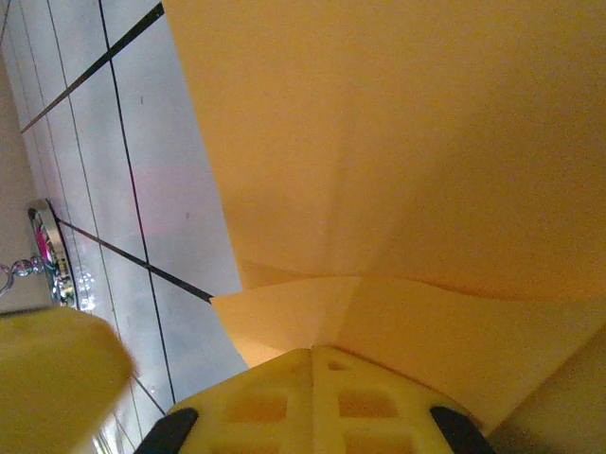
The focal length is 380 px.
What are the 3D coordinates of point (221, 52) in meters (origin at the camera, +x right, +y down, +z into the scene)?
(-0.022, -0.048, 0.099)

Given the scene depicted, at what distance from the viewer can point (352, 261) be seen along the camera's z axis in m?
0.080

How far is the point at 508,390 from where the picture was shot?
0.203 feet

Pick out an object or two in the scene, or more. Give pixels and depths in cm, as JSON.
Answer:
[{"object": "paper", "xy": [407, 142], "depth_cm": 6.4}]

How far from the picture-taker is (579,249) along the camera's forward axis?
48 millimetres

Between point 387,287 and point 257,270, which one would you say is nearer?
point 387,287

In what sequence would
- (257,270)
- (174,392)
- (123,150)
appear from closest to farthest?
1. (257,270)
2. (123,150)
3. (174,392)

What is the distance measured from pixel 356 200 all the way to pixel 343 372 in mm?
35

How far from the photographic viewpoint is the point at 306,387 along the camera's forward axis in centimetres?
7.0

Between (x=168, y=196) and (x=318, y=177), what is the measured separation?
8.8cm

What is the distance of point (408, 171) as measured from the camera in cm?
6.5

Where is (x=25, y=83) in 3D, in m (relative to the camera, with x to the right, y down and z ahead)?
(-0.274, -0.146, 0.366)

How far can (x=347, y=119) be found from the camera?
0.072 meters

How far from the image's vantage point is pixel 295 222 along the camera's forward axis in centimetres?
9.2

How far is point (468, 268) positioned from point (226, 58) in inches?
3.11

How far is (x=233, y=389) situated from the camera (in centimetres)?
7.0

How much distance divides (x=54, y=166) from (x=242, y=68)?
326mm

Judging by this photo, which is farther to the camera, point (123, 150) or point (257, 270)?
point (123, 150)
